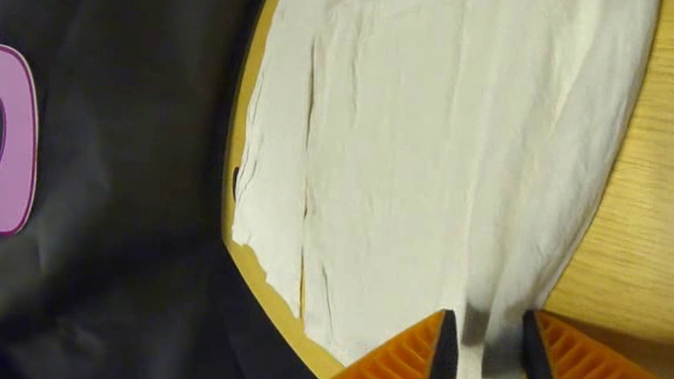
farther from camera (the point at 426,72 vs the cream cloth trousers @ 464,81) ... the point at 426,72
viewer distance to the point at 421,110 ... 6.9 inches
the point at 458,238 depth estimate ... 6.0 inches
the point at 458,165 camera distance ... 6.0 inches
